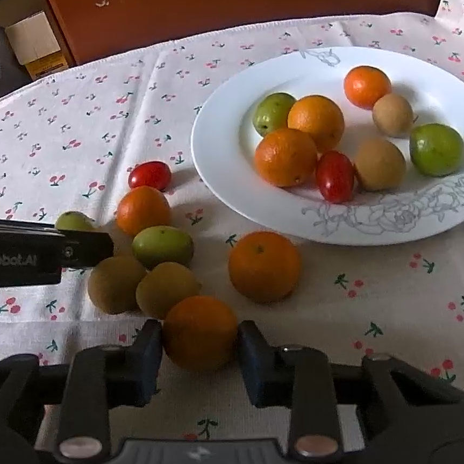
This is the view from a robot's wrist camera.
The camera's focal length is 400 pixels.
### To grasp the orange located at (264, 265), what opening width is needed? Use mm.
Probably around 32mm.

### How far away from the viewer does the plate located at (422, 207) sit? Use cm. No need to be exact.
Around 18cm.

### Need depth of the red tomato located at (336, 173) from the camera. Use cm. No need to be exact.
It's roughly 19cm from the lens.

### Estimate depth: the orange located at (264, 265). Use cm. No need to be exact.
It's 17cm away.

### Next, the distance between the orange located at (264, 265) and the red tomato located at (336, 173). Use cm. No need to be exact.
7cm

